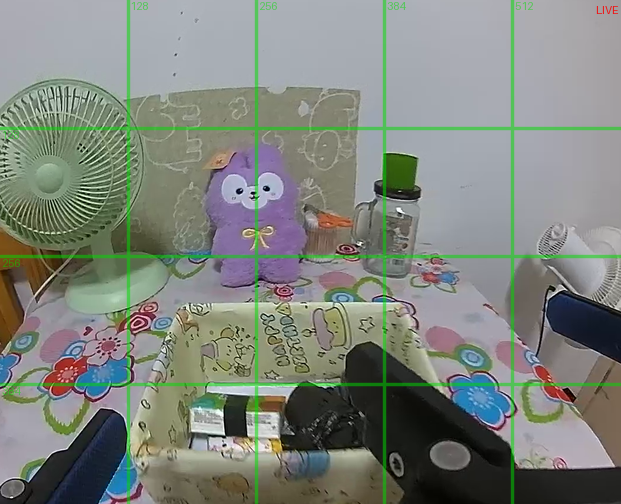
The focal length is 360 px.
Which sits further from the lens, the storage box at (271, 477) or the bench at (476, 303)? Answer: bench
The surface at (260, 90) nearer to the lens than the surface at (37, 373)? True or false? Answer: false
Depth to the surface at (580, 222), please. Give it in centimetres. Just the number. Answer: 77.6
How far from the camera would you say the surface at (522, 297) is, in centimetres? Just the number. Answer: 83.5
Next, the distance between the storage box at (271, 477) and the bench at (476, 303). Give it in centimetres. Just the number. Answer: 43.0
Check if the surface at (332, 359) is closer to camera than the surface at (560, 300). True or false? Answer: false
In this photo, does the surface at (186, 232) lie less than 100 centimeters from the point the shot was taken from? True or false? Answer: true
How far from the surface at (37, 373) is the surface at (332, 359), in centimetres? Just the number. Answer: 34.2
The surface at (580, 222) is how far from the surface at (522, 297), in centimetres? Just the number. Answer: 27.2
